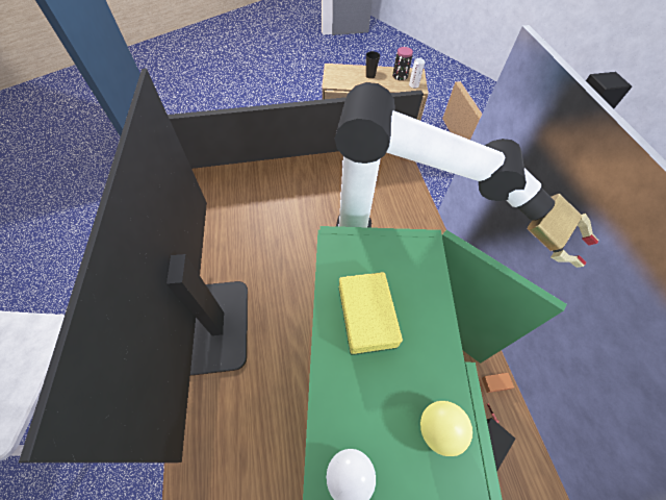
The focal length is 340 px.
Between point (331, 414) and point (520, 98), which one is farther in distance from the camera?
point (520, 98)

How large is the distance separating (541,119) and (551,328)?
1.926 feet

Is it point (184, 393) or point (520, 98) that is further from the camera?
point (520, 98)

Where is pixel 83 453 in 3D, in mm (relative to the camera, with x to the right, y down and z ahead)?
(-244, 199, 331)

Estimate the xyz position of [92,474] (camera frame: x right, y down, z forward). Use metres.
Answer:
(-0.944, 0.879, 1.326)

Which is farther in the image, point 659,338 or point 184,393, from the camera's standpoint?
point 659,338

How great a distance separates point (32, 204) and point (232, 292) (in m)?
1.979

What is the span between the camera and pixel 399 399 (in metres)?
0.434

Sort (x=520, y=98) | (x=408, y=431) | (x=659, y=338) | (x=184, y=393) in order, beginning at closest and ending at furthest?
(x=408, y=431) < (x=184, y=393) < (x=659, y=338) < (x=520, y=98)

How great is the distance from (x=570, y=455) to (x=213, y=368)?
3.404ft

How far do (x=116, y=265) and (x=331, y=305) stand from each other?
11.22 inches

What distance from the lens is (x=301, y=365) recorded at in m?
0.766

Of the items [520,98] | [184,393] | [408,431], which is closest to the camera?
[408,431]

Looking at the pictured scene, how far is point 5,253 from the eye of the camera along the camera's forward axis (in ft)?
6.043

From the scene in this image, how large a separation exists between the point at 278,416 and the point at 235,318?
0.792 ft

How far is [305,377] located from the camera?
2.465 ft

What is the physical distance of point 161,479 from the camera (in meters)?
1.323

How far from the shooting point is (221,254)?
914mm

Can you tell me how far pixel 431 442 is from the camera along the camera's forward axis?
376 millimetres

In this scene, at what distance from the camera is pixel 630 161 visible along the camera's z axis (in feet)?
2.270

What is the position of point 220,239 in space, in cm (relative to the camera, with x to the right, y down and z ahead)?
(-31.4, -3.0, 94.1)

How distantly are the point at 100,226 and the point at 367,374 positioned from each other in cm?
37.4

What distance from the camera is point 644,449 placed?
0.755m
